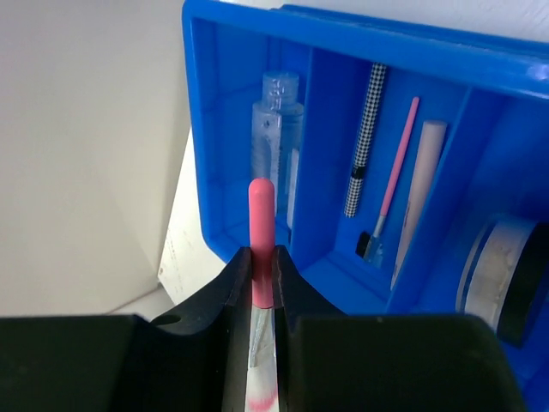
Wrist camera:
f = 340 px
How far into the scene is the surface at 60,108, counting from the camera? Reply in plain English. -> The camera is separated from the surface at 60,108 by 31.6 cm.
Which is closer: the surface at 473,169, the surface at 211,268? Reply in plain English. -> Between the surface at 473,169 and the surface at 211,268, the one more in the foreground is the surface at 473,169.
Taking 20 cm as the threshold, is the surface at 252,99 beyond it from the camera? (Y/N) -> Y
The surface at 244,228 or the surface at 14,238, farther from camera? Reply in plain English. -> Measured from the camera, the farther of the surface at 244,228 and the surface at 14,238 is the surface at 14,238.
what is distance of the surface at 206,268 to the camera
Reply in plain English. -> The surface at 206,268 appears at a camera distance of 56.2 cm.
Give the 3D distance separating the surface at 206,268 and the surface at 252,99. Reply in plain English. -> The segment joining the surface at 206,268 and the surface at 252,99 has a length of 36.5 cm.
